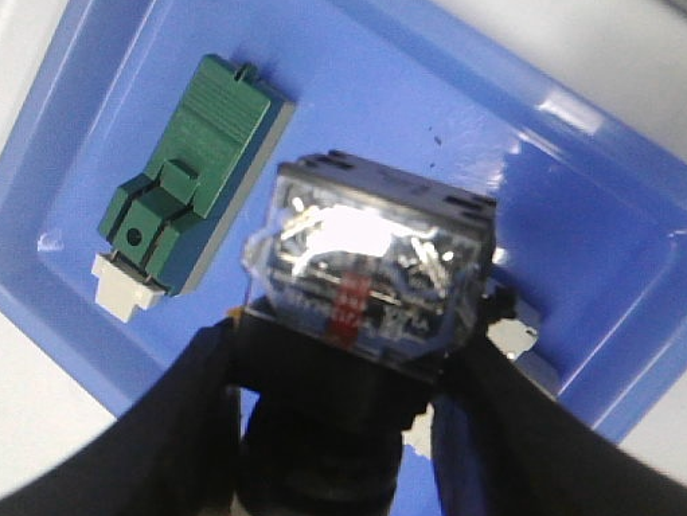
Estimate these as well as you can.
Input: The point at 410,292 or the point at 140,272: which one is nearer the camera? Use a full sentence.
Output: In this photo, of the point at 410,292 and the point at 140,272, the one closer to the camera is the point at 410,292.
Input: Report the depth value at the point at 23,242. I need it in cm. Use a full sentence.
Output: Along the camera's viewing axis, the point at 23,242 is 38.6 cm out.
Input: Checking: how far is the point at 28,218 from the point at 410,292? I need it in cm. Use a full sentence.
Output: The actual distance between the point at 28,218 and the point at 410,292 is close to 33.9 cm.
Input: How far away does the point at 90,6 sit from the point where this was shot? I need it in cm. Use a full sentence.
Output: The camera's distance to the point at 90,6 comes out to 32.5 cm.
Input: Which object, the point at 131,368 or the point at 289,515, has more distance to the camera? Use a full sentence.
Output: For the point at 131,368 versus the point at 289,515, the deeper object is the point at 131,368.
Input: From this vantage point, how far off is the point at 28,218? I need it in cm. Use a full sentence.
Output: Looking through the camera, the point at 28,218 is about 38.0 cm away.
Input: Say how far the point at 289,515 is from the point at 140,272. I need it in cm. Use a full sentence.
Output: The direct distance between the point at 289,515 and the point at 140,272 works out to 25.2 cm.
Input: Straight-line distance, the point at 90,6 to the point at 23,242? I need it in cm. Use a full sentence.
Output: The straight-line distance between the point at 90,6 and the point at 23,242 is 14.5 cm.
